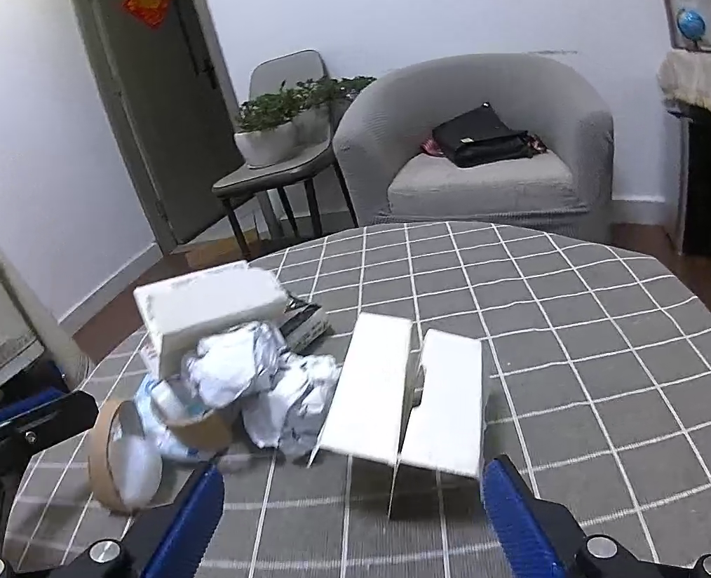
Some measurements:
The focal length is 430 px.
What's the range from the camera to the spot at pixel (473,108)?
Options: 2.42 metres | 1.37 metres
1.37 metres
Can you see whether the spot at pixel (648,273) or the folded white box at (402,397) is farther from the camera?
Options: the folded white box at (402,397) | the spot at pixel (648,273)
the spot at pixel (648,273)
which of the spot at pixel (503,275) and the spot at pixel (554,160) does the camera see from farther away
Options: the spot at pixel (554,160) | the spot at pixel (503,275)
the spot at pixel (554,160)
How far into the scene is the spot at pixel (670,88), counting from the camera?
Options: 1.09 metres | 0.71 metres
1.09 metres
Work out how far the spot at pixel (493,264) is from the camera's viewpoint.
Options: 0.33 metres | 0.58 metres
0.33 metres
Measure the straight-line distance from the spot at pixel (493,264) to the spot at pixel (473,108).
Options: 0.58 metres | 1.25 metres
1.25 metres
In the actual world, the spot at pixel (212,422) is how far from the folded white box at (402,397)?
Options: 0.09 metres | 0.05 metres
0.09 metres
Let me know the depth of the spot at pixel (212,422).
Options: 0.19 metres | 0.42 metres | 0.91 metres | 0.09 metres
0.19 metres
